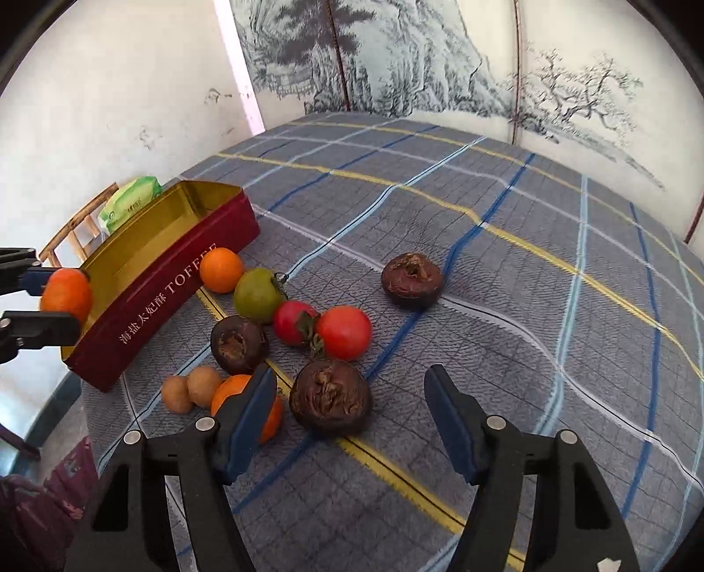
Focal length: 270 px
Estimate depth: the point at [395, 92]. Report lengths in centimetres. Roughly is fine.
56 cm
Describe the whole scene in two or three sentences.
A table covered with a grey checked cloth holds a group of small round items, including red, green, orange and dark brown ones, beside an open box. Dark gripper fingers reach in from the bottom, and another gripper at the left edge holds an orange-red object. Behind the table is a pale wall with a landscape painting of mountains and trees.
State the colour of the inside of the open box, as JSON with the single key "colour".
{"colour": "gold"}
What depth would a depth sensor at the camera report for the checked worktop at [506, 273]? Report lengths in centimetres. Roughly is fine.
18 cm
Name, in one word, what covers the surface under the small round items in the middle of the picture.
Tablecloth
